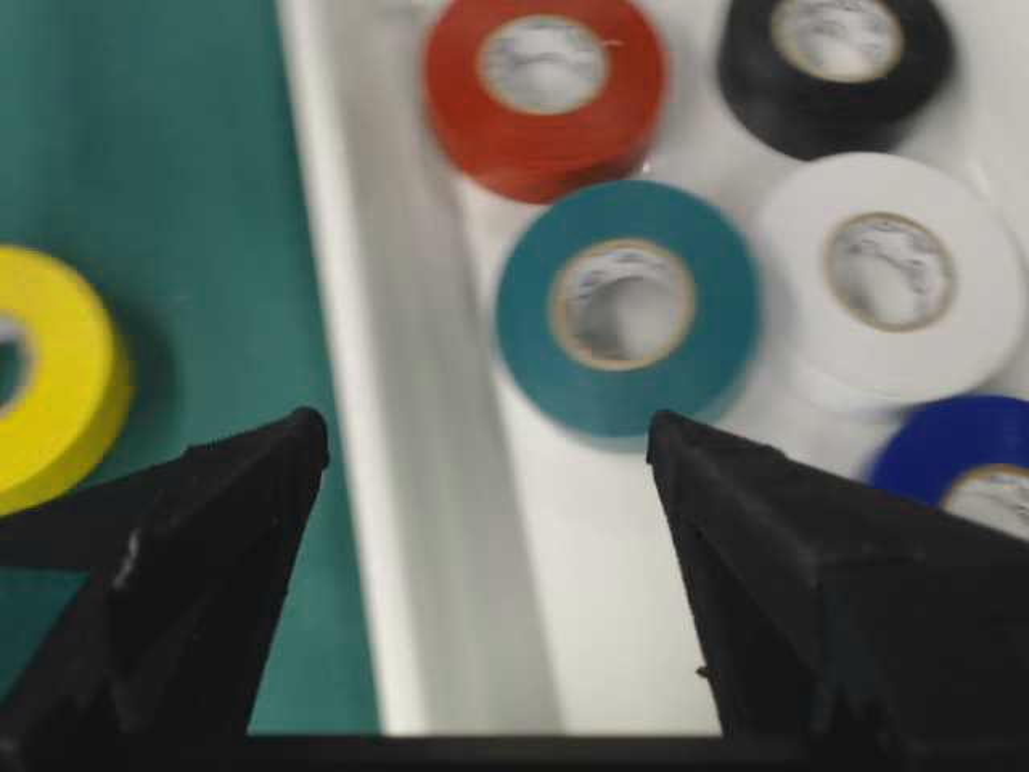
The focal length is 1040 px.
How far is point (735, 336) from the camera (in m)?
0.278
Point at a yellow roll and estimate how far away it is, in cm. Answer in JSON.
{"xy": [61, 418], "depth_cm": 27.5}
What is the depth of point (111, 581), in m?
0.089
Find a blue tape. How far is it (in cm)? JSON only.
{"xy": [955, 435], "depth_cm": 27.1}
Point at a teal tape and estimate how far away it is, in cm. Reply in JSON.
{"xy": [605, 402], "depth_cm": 27.4}
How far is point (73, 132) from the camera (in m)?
0.329
